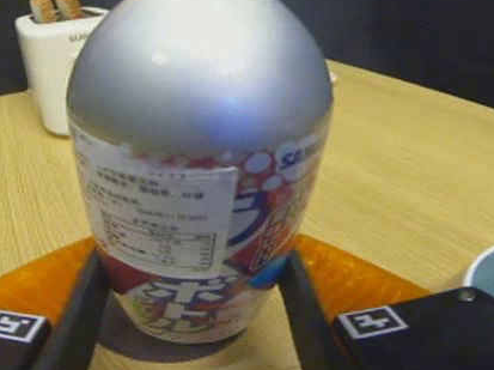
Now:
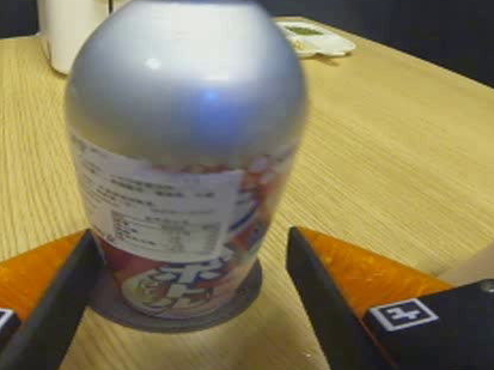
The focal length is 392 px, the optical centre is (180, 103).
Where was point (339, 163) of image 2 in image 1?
[318, 202]
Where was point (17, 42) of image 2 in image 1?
[9, 100]
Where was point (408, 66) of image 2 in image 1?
[388, 88]
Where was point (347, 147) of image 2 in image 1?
[326, 185]
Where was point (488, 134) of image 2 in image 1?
[469, 152]
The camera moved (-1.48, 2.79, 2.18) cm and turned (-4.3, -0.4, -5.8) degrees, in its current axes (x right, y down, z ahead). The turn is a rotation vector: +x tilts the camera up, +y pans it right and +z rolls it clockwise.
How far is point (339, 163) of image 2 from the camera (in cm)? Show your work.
Match in image 1: (318, 202)
Lens distortion: too large to triangulate
Depth ~ 26.8 cm
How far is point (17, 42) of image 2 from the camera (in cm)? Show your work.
Match in image 1: (9, 100)
Lens distortion: too large to triangulate
Depth ~ 52.0 cm
